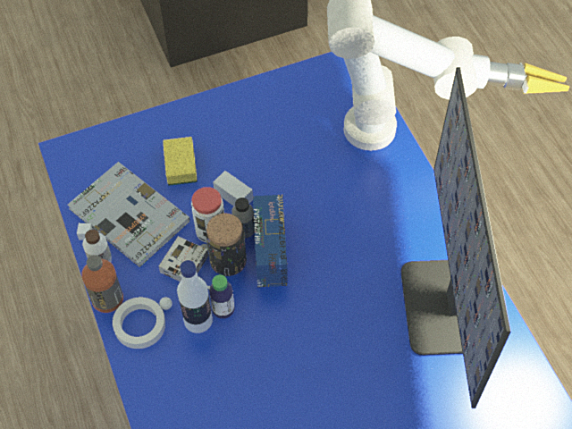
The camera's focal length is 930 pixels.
What's the camera's distance to point (326,347)?
A. 4.25 metres
B. 9.32 metres
C. 1.94 metres

C.

Compute the depth of the bottle at pixel (222,298) in camera coordinates.
A. 1.90 metres
B. 3.39 metres
C. 1.06 metres

A.

Distance from camera to the jar at pixel (226,244): does it exceed 4 metres?
A. No
B. Yes

A.

What is the distance between the camera and the box at pixel (180,254)?
A. 1.12 metres
B. 0.62 metres
C. 2.02 metres
D. 3.67 metres

C.

